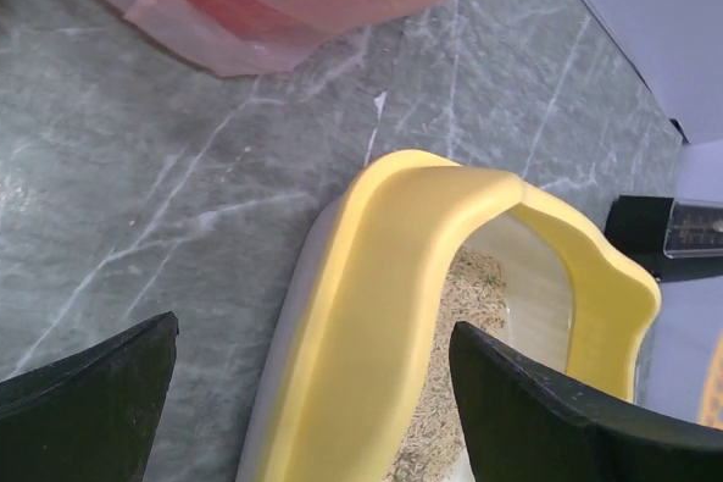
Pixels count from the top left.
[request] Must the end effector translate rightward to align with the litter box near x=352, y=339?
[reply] yes
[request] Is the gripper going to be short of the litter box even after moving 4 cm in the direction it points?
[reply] yes
